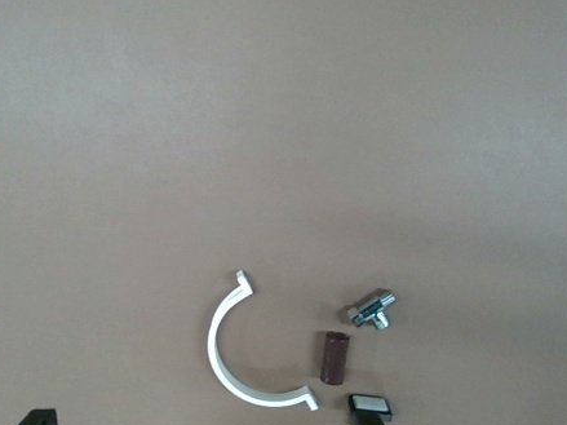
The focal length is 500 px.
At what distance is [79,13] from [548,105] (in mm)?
550

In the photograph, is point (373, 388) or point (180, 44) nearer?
point (180, 44)

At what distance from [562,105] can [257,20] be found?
0.36 metres

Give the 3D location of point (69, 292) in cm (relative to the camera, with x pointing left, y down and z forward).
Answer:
(27.3, 10.1, 60.9)

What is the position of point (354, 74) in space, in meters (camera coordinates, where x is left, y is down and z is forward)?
(-0.080, -0.158, 0.597)

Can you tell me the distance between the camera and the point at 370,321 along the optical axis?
0.63 meters

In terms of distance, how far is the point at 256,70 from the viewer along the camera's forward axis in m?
0.59

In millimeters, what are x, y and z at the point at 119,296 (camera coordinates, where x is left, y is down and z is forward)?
(208, 106, 613)

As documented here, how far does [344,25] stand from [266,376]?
0.43 meters

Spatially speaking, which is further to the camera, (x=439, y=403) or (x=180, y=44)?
(x=439, y=403)

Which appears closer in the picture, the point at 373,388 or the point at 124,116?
the point at 124,116

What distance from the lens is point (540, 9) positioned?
0.60m

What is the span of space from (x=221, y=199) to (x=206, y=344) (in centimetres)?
18.7

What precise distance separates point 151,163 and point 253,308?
21.8 centimetres

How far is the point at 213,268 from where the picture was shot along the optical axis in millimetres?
616

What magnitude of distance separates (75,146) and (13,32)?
5.75 inches

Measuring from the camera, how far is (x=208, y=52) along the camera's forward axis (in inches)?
23.04

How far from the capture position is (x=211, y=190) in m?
0.60

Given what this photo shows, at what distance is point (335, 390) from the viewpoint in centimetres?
64.3

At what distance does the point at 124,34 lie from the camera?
1.893 ft

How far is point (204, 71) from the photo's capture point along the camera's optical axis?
0.59 meters
